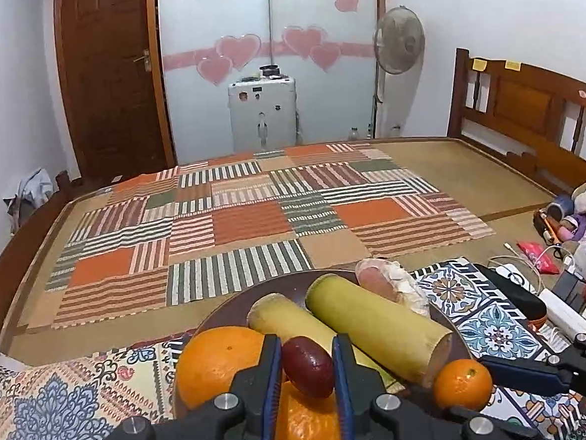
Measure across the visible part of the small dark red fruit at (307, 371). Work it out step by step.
Real span: about 2.4 cm
Edge pixels: (306, 337), (309, 398)
Span in the image = sqrt((309 - 306)^2 + (398 - 337)^2) = 61 px
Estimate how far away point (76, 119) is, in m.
1.765
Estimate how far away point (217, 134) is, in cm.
182.4
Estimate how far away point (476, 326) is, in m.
0.232
